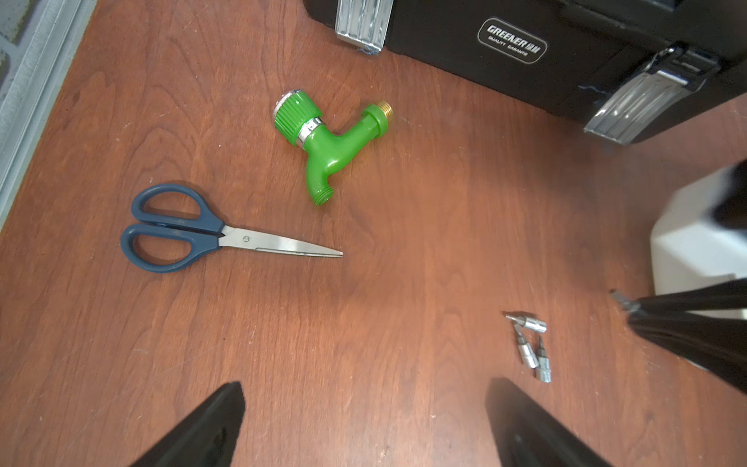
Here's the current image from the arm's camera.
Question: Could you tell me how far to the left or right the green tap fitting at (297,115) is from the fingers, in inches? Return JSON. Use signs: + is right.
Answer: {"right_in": -2.2}

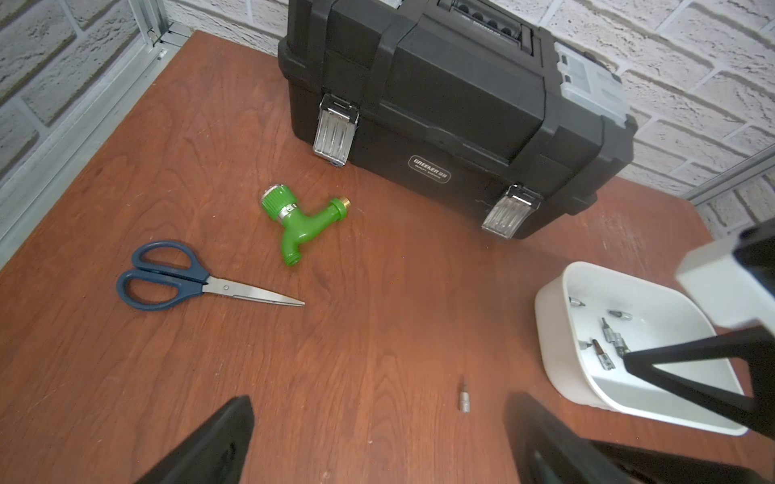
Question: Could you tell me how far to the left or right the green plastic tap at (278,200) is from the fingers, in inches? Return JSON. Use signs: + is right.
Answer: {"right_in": -4.5}

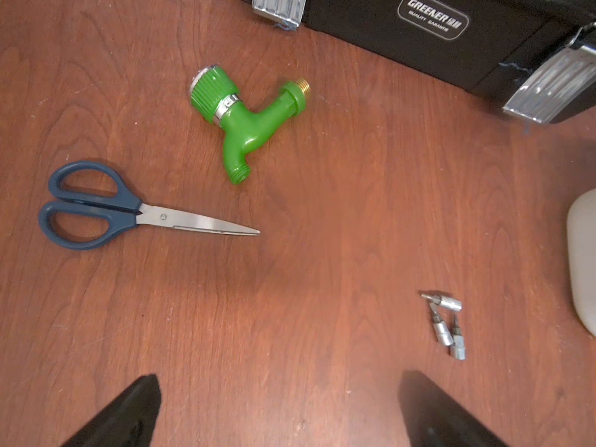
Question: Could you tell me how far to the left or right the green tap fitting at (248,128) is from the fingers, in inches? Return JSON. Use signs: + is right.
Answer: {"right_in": -1.1}

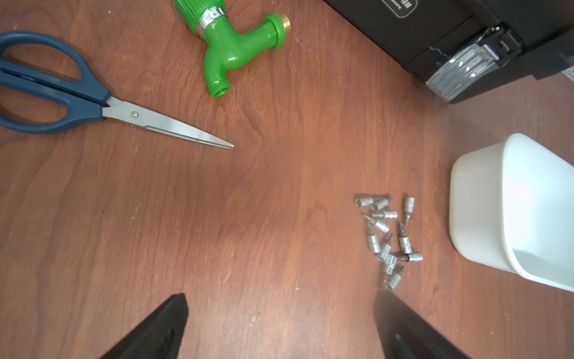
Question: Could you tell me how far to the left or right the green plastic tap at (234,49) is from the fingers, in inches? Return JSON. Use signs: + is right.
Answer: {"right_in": -1.7}

